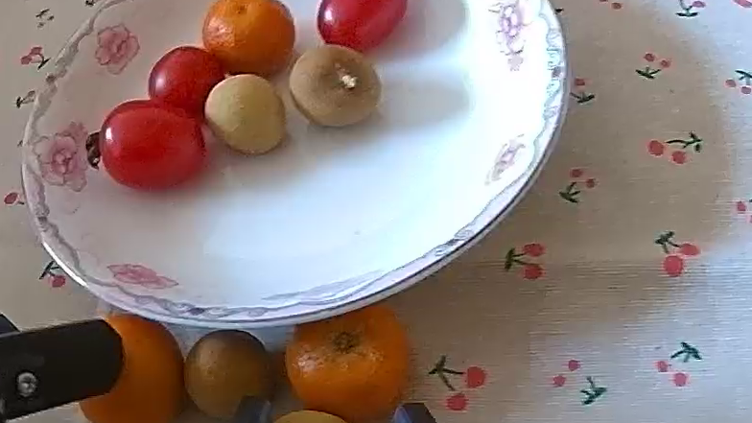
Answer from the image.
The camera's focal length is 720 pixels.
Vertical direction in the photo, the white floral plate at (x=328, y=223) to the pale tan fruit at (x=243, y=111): up.
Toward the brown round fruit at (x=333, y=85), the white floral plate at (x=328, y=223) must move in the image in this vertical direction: up.
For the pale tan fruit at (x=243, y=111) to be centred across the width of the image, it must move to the right.
